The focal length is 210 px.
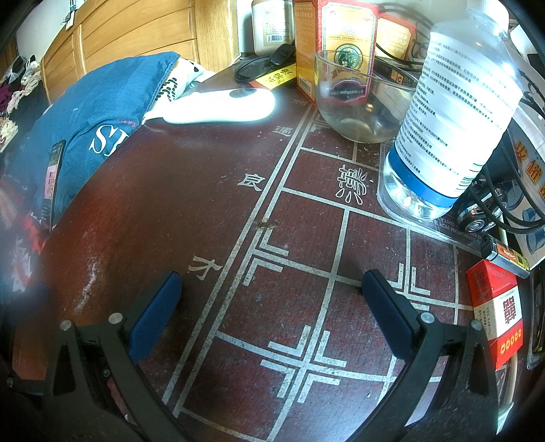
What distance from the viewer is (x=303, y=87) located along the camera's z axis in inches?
9.17

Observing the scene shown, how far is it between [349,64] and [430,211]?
163 mm

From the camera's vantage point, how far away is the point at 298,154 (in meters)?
0.17

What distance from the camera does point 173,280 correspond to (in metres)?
0.10

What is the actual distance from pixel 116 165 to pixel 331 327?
0.838 ft

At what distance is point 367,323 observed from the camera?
3.87 inches

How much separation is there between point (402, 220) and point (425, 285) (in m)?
0.05

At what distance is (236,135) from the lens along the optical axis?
19.3cm

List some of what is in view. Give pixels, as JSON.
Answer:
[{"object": "orange box", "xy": [336, 41]}, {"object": "glass bowl", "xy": [354, 99]}, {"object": "small red pack", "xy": [497, 309]}, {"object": "clear plastic bottle", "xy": [453, 122]}]

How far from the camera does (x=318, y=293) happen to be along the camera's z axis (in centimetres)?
11.0

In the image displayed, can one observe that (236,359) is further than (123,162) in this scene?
No

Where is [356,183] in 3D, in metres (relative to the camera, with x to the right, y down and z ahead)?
(0.068, -0.027, 0.153)

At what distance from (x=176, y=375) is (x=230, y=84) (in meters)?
0.35

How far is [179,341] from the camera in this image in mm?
95

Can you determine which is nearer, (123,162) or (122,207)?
(122,207)

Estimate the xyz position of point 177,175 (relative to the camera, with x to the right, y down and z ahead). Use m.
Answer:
(-0.080, -0.036, 0.166)

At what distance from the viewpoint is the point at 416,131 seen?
0.09m
